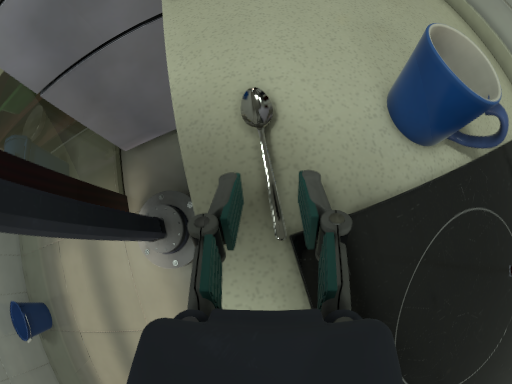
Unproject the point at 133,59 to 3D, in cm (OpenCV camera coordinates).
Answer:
(-39.9, -43.1, 57.8)

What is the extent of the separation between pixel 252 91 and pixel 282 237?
0.135 m

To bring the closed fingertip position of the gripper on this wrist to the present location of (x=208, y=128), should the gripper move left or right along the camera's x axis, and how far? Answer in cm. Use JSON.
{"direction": "left", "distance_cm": 5.3}

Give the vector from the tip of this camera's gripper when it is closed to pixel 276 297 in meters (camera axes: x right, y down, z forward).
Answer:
(0.008, 0.080, 0.034)

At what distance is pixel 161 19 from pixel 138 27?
0.237 ft

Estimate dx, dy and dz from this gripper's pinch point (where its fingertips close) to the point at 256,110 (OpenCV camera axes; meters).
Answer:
(-0.008, -0.080, 0.065)

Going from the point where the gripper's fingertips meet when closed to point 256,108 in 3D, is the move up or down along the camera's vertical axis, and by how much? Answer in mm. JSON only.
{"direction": "up", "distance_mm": 83}

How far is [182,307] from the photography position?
93.2 centimetres

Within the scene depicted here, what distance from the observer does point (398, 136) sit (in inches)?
7.33

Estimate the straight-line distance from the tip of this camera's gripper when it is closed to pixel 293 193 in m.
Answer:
0.054

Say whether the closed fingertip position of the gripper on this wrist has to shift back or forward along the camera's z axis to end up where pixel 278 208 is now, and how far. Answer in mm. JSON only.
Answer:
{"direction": "forward", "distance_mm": 45}

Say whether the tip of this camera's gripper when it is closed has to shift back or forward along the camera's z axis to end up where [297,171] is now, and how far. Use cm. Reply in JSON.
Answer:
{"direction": "forward", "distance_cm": 5.3}

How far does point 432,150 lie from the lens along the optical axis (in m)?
0.180

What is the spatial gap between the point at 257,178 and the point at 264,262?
7.0 centimetres

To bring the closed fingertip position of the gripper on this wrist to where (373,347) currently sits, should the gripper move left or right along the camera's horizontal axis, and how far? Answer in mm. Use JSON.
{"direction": "right", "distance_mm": 20}

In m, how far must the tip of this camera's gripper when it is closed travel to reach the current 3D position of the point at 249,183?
0.057

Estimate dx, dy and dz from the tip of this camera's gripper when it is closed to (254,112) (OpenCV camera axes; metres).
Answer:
(-0.010, -0.078, 0.065)

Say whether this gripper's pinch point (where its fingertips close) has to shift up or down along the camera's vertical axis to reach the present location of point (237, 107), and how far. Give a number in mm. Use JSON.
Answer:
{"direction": "up", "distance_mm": 86}

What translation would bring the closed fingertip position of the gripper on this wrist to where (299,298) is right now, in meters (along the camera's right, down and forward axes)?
(0.027, 0.081, 0.032)

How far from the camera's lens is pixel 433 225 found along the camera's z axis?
0.161 metres
